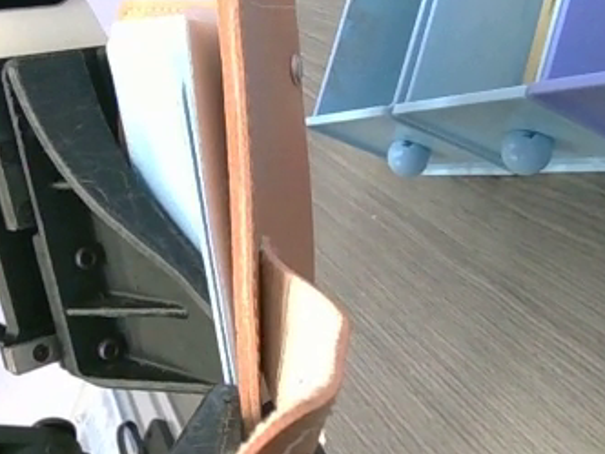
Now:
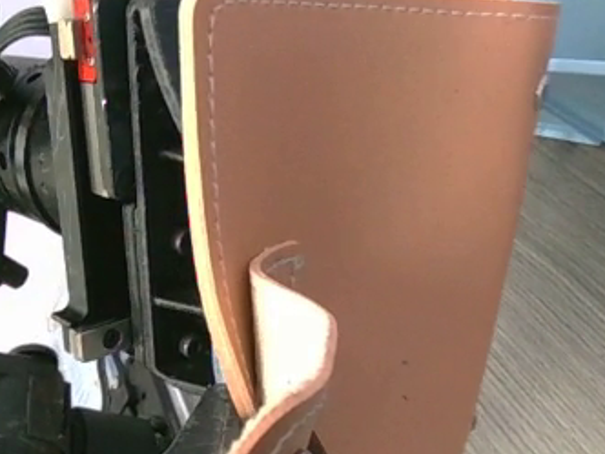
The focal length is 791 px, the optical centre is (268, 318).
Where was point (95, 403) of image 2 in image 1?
out of view
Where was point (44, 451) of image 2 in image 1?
out of view
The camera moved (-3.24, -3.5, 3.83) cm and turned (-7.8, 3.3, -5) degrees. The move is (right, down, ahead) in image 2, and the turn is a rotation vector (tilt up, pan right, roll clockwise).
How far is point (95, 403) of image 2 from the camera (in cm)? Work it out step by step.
In image 1: out of view, so can't triangulate
Depth by eye ≈ 62.1 cm
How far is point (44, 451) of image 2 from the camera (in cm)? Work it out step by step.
In image 1: out of view, so can't triangulate
Depth by eye ≈ 44.1 cm
